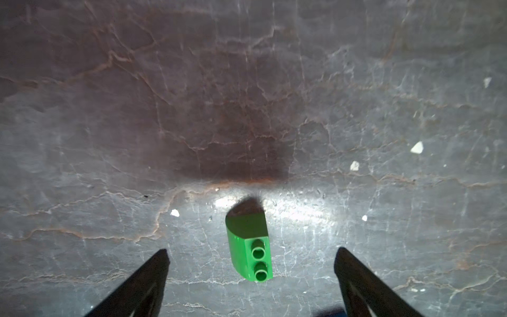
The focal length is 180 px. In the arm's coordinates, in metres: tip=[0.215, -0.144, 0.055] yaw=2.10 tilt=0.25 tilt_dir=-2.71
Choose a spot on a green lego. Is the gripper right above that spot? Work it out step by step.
Green lego: at (247, 228)
Going straight down, the gripper lands at: (249, 228)
Error right in the image ~ -0.001 m
Error up in the image ~ -0.003 m
Image right, in the arm's axes = (cos(yaw), sin(yaw)) = (cos(2.10), sin(2.10)) = (-0.505, 0.863)
Image up, in the arm's axes = (-sin(yaw), cos(yaw)) = (-0.863, -0.505)
Move = error right * image right + error up * image up = -0.001 * (-0.505, 0.863) + (-0.003) * (-0.863, -0.505) = (0.003, 0.001) m
Target = tip + move = (0.215, -0.144) + (0.003, 0.001) = (0.218, -0.143) m
Distance to move = sqrt(0.003**2 + 0.001**2) = 0.003 m
Lined up (within 0.02 m)? 0.003 < 0.02, so yes
